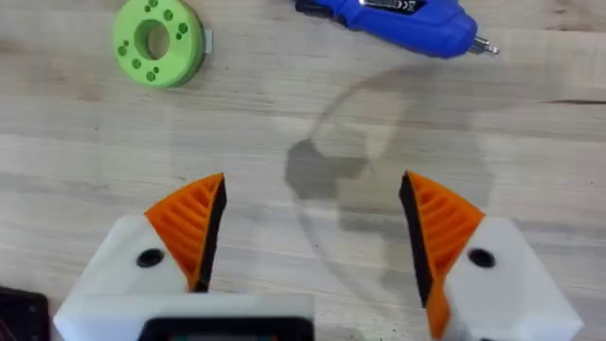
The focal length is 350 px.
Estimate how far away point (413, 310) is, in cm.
36.0
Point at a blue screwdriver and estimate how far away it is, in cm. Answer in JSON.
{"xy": [430, 26], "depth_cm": 27.6}
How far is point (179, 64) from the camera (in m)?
0.33
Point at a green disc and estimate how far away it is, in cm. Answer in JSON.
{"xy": [163, 72], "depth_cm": 33.8}
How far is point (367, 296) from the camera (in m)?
0.36
